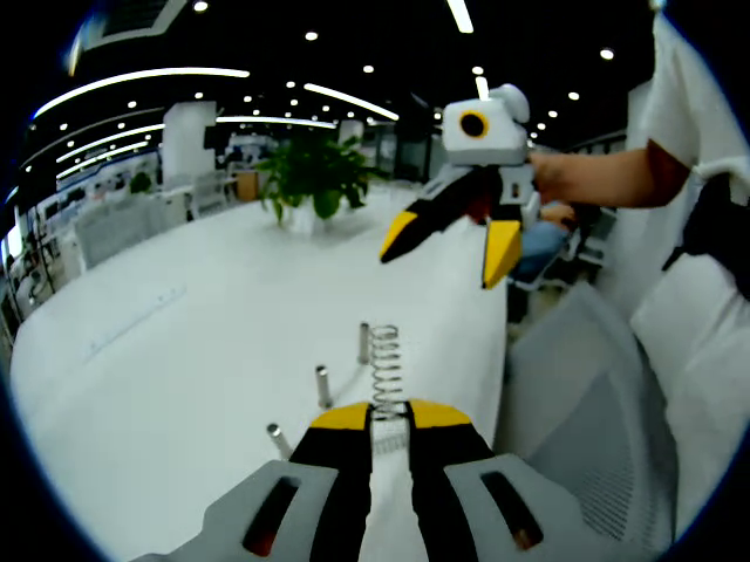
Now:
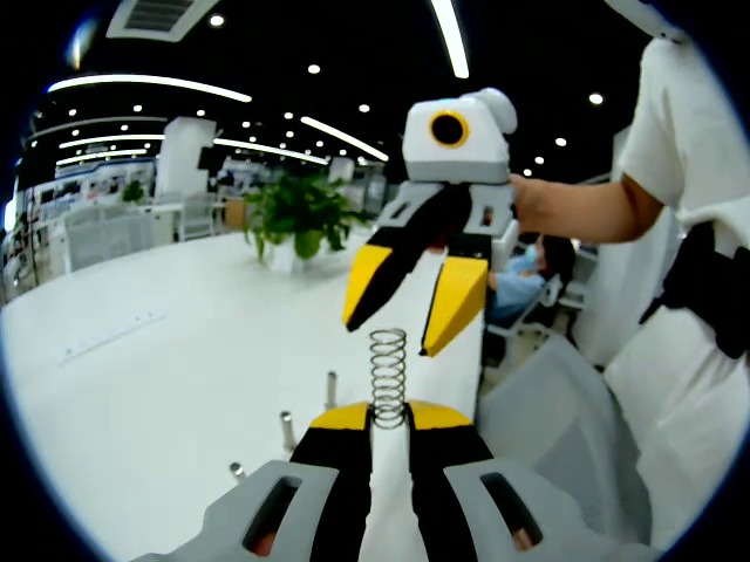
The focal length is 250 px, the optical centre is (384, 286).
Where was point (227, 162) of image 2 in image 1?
[233, 138]
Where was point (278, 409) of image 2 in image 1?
[312, 365]
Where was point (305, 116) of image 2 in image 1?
[308, 83]
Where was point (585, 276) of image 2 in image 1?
[604, 233]
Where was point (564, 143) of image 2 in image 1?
[577, 97]
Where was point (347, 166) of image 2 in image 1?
[356, 128]
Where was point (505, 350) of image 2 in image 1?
[527, 306]
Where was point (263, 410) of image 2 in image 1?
[295, 369]
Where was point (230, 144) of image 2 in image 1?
[233, 120]
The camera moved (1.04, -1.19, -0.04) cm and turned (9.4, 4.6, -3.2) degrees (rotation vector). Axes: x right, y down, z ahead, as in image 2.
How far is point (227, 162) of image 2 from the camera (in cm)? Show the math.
Match in image 1: (233, 138)
Lens distortion: too large to triangulate
Estimated depth ≈ 443.4 cm
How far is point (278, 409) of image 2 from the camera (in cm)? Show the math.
Match in image 1: (312, 365)
Lens distortion: too large to triangulate
Estimated depth ≈ 26.2 cm
